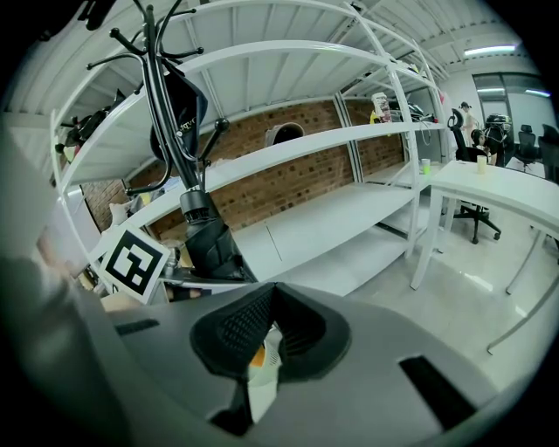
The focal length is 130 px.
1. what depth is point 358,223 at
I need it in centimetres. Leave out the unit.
62.9
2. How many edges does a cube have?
Twelve edges.
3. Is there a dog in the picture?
No, there isn't.
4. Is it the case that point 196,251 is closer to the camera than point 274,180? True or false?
True
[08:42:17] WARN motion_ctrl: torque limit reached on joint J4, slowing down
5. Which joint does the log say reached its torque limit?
The log says joint J4 reached its torque limit.
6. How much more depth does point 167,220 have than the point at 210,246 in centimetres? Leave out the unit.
77.7
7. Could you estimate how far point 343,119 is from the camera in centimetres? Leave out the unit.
95.3
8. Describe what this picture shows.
A wide-angle view from a gripper shows a black coat rack, white shelves against a brick wall, and a white table with office chairs in the background.
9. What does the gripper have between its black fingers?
Something pale with a bit of orange, but it's unclear what it is or whether it's held.
